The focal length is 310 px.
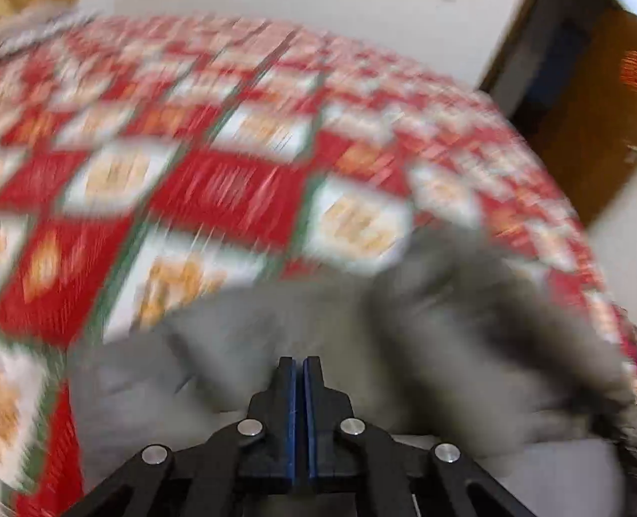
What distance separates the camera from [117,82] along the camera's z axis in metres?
0.30

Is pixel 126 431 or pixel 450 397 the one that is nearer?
pixel 126 431

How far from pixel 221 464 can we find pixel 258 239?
15.1 centimetres

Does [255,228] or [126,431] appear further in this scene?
[255,228]

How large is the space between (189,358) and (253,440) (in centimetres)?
6.2

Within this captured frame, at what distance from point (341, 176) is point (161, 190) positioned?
14.7cm

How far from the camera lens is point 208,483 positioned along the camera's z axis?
1.94 inches

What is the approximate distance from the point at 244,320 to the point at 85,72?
0.49 m

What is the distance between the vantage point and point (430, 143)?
0.38m

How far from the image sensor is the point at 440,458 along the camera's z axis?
2.43 inches

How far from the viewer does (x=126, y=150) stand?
0.712ft

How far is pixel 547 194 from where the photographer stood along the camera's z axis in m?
0.45

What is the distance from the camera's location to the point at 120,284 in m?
0.15

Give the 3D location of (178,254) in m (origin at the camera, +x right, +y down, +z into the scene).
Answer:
(-0.082, -0.004, 0.171)

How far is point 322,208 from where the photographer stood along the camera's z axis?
230 mm

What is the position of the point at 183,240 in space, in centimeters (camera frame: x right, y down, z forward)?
(-8.1, -1.2, 17.7)

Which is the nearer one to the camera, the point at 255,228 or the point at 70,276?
the point at 70,276

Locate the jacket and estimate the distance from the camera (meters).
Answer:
[271,332], 0.133 meters
